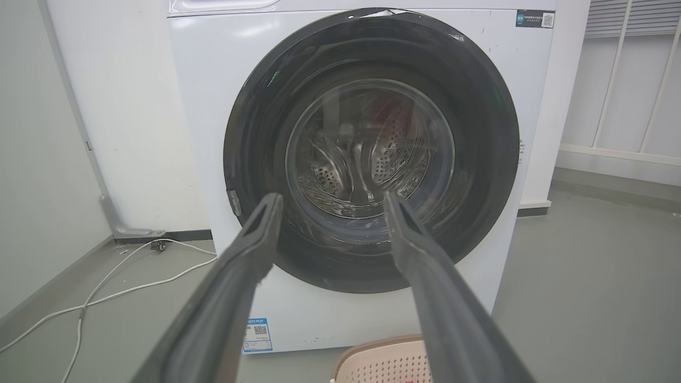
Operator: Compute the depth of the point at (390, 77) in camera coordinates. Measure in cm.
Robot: 40.7
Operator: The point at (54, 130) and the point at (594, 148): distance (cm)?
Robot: 249.4
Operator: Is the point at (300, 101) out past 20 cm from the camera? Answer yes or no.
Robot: Yes
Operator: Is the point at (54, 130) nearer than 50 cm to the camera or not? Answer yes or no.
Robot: No
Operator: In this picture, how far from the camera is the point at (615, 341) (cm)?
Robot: 62.0
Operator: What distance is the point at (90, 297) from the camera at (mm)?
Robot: 855
